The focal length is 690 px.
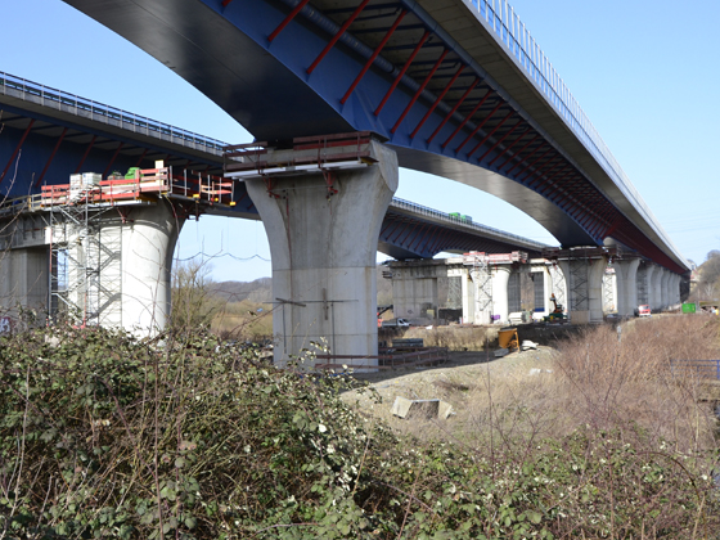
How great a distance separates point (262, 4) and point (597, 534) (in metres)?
15.1

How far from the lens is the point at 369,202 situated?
23.6 m

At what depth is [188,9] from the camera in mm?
15714

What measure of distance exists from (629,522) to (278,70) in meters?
14.7

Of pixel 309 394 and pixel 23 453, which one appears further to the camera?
pixel 309 394

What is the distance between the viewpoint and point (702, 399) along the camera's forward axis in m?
25.9

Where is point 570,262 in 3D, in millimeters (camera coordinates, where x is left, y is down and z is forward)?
(-20394, -687, 66334)

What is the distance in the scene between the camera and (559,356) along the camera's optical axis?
2938 cm

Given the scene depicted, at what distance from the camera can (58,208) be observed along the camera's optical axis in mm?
31500

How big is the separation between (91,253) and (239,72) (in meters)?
17.3

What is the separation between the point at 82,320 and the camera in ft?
37.3

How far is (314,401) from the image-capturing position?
27.5 feet

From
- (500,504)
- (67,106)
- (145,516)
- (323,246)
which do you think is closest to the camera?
(145,516)

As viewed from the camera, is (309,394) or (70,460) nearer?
(70,460)

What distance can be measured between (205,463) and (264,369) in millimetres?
1557

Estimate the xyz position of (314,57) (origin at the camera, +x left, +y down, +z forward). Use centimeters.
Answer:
(131, -618, 2021)

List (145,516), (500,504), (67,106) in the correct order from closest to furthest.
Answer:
(145,516) → (500,504) → (67,106)

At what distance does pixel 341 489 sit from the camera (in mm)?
7326

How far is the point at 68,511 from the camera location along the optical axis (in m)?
6.23

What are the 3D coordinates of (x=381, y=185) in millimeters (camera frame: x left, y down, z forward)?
(-737, -2886, 23746)

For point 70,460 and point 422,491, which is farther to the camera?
point 422,491

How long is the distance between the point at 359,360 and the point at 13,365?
55.8 ft

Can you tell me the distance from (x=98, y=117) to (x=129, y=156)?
5337 mm
